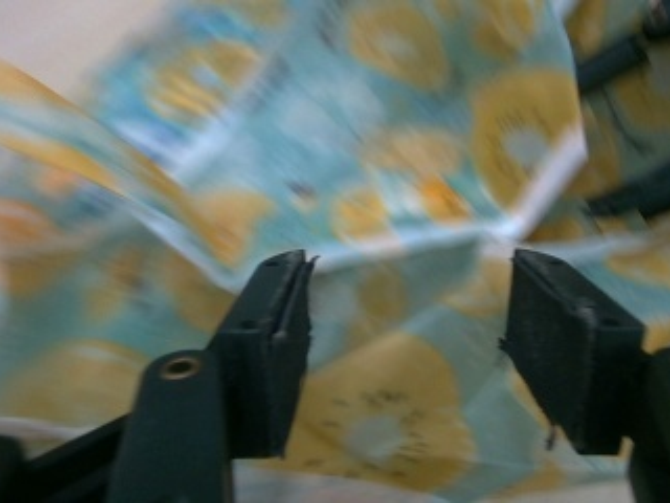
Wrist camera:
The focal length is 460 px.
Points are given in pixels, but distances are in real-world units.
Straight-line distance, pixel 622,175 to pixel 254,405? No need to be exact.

~0.19 meters

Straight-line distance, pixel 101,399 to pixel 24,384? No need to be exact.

~0.02 meters

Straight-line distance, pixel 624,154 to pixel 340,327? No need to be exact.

~0.14 meters

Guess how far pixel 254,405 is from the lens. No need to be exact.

Close to 0.07 meters.

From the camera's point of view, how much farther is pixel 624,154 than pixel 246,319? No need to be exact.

About 0.11 meters.

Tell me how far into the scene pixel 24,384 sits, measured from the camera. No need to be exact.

I'd estimate 0.14 meters.

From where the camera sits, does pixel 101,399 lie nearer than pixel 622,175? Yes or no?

Yes.

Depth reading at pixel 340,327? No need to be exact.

0.16 meters from the camera.

